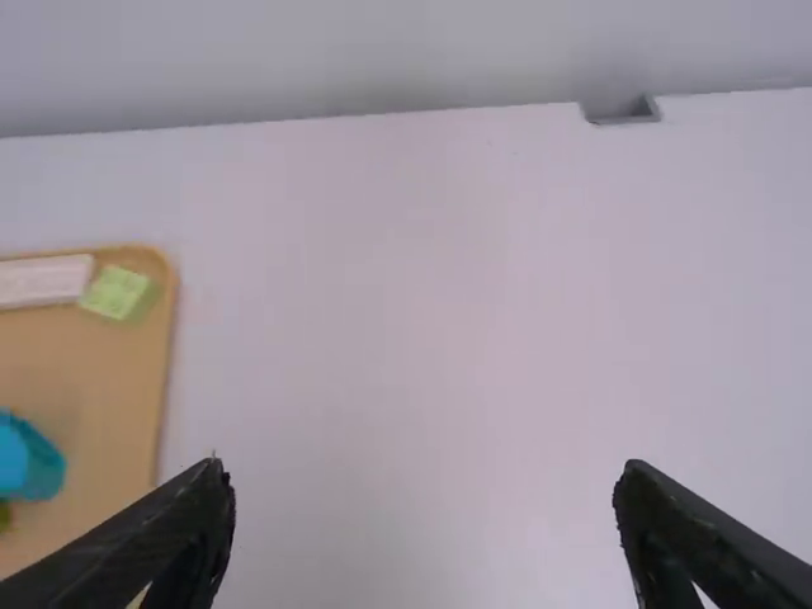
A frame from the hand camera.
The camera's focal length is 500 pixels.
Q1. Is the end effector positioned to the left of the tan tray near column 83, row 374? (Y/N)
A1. N

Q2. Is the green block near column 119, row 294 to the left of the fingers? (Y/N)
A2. Y

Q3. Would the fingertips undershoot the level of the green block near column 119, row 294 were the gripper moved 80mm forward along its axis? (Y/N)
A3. Y

